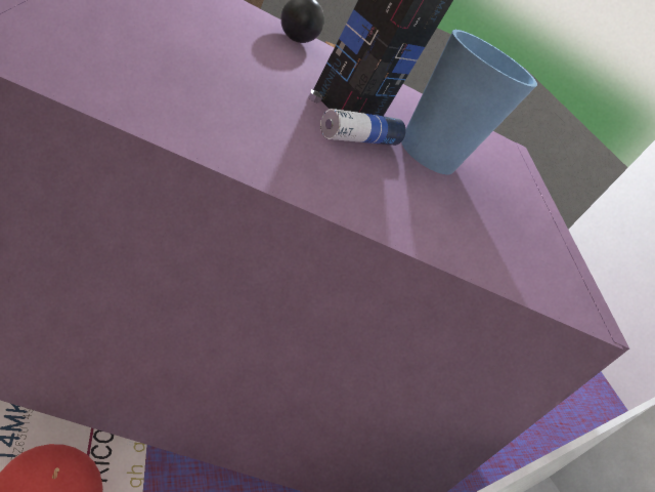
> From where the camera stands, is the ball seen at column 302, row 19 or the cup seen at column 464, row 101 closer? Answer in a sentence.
Of the cup seen at column 464, row 101 and the ball seen at column 302, row 19, the one nearer the lens is the cup.
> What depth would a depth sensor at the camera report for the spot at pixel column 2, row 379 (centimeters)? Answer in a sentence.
The z-distance from the camera to the spot at pixel column 2, row 379 is 41.7 cm.
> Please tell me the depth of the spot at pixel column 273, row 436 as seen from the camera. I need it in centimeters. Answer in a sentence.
From where the picture was taken, the spot at pixel column 273, row 436 is about 44.6 cm away.
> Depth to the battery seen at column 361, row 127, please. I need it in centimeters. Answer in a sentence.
The range from the camera to the battery seen at column 361, row 127 is 38.9 cm.
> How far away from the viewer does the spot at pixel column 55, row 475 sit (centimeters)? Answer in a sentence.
The range from the camera to the spot at pixel column 55, row 475 is 34.8 cm.
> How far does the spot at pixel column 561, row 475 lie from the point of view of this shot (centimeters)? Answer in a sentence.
From the look of it, the spot at pixel column 561, row 475 is 64.3 cm from the camera.
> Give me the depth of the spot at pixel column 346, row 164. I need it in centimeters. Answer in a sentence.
Measured from the camera, the spot at pixel column 346, row 164 is 37.3 cm away.
